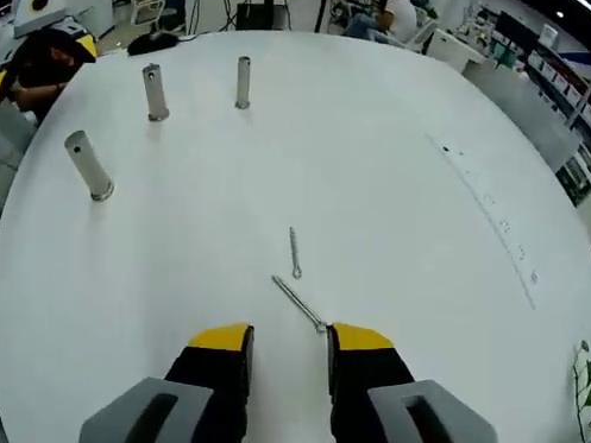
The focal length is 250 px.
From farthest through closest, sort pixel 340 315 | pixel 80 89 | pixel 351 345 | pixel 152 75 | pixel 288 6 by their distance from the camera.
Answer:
pixel 288 6 > pixel 80 89 > pixel 152 75 > pixel 340 315 > pixel 351 345

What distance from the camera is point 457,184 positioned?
10.45 inches

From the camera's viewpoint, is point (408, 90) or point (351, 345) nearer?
point (351, 345)

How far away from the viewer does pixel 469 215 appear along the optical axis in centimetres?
23.9

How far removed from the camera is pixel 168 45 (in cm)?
36.1

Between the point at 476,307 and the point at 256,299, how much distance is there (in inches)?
7.73

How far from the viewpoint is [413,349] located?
0.498 feet

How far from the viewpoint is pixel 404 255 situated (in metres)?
0.194

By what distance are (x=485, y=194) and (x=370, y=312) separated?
0.256m

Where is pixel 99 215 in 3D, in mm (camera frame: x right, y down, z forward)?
(-162, -4, 162)

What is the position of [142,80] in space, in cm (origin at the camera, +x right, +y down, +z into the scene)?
(-23.1, -21.7, 28.6)

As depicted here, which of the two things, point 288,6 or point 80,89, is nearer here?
point 80,89

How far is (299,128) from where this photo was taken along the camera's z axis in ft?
0.854

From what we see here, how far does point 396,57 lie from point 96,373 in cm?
81.1

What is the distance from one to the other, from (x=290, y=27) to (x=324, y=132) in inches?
74.65

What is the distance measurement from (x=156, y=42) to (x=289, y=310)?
52.7 cm

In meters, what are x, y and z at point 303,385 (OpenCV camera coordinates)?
(0.007, 0.100, 0.130)

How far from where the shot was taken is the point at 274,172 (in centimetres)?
21.8

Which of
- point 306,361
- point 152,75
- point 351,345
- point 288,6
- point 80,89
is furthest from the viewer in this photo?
point 288,6

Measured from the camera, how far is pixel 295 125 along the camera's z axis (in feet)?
0.860

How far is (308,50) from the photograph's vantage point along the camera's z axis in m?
0.422

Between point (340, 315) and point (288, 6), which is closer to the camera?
point (340, 315)

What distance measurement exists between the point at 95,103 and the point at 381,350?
16.36 inches
